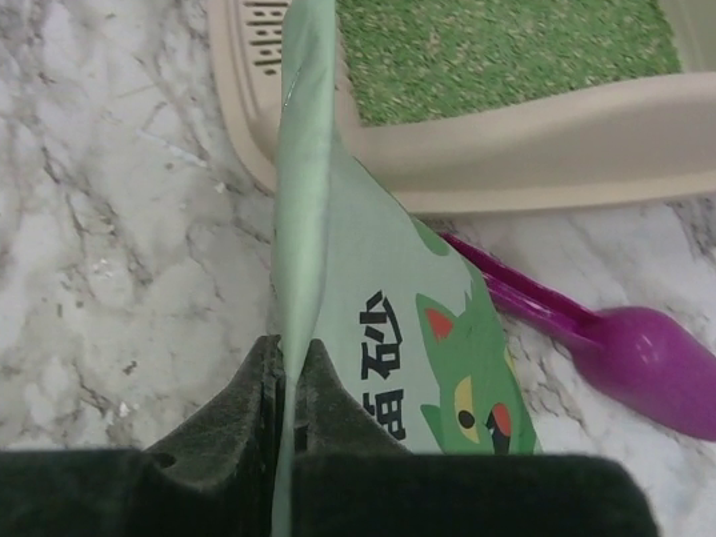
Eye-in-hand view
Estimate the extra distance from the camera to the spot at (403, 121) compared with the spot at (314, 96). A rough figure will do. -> 26 cm.
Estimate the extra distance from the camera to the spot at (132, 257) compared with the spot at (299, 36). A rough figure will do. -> 21 cm.
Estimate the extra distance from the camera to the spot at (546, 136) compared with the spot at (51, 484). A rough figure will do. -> 25 cm.
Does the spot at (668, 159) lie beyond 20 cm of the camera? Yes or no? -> Yes.
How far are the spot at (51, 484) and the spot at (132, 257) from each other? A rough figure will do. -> 36 cm.
